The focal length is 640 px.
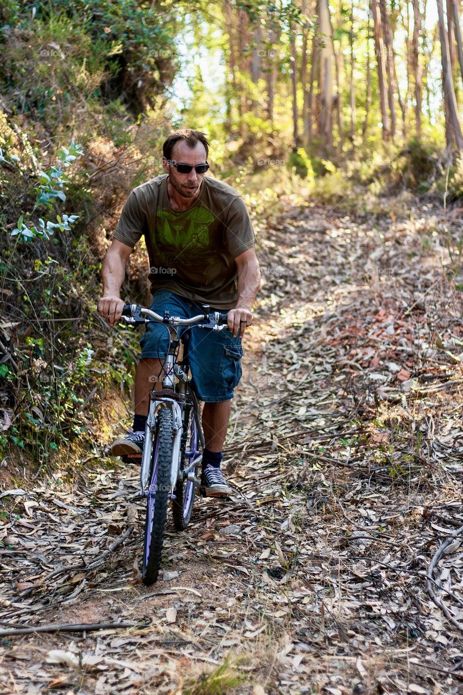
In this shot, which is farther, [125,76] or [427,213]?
[427,213]

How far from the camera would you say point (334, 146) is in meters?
20.4

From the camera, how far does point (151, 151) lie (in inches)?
288

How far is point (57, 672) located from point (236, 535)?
161 cm

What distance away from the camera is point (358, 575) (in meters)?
3.56

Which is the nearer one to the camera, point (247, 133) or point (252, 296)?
point (252, 296)

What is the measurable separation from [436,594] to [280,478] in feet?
5.89

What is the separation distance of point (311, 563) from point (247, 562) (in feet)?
1.22

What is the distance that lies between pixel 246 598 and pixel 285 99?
27578 mm

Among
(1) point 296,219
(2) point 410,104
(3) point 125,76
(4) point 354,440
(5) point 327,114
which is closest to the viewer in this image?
(4) point 354,440

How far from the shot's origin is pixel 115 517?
14.9 feet

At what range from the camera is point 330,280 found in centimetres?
1001

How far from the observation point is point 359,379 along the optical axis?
6227 mm

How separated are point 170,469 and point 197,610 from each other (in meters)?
0.71

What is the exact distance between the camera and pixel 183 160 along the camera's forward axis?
3943mm

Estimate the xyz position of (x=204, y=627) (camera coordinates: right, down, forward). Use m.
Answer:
(-0.13, 1.34, 3.06)

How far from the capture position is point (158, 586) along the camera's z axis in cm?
345

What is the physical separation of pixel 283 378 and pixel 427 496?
3.04 m

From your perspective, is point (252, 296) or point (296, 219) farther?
point (296, 219)

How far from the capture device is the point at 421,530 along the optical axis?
3943 millimetres

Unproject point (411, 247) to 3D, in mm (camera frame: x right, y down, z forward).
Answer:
(2755, -1531, 9789)

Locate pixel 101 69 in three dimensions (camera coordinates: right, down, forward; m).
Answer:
(-1.57, -3.35, 7.73)

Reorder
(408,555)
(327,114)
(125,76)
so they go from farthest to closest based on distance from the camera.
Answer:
(327,114) > (125,76) > (408,555)
